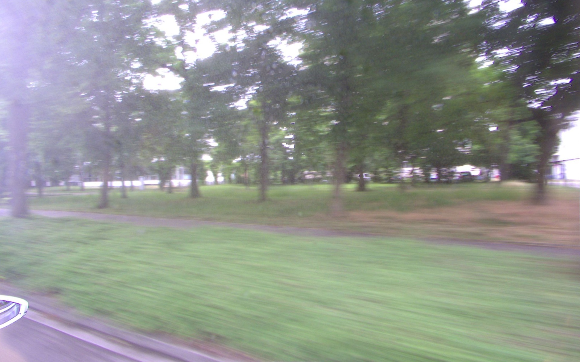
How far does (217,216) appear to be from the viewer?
33.8 feet

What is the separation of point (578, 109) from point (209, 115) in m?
10.2

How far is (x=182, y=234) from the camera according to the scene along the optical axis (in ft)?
18.3

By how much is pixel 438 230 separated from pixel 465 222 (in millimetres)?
1159

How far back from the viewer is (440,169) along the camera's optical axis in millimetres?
32165

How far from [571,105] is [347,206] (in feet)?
23.4

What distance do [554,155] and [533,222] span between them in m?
3.22

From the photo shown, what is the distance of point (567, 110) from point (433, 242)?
583 cm

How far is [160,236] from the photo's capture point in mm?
4942

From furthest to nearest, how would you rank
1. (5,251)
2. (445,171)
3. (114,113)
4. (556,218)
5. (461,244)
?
1. (445,171)
2. (114,113)
3. (556,218)
4. (461,244)
5. (5,251)

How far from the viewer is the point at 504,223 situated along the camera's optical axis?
7390mm

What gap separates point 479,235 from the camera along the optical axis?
650 cm

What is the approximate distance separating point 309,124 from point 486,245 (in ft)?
29.1

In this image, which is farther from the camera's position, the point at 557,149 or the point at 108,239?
the point at 557,149

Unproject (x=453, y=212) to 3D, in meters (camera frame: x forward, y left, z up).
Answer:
(8.84, -4.87, -0.74)

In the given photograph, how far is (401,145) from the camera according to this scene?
1406 cm

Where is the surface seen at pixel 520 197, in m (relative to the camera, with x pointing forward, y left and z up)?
(11.15, -8.67, -0.40)

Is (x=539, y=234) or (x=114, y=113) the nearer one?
(x=539, y=234)

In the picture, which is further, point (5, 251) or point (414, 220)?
point (414, 220)

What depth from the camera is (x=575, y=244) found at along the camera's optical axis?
18.5 ft

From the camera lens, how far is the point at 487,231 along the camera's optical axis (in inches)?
267

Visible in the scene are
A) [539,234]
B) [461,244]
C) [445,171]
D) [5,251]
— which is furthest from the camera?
[445,171]

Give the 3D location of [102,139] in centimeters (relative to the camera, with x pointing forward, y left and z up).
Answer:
(1479, 938, 225)
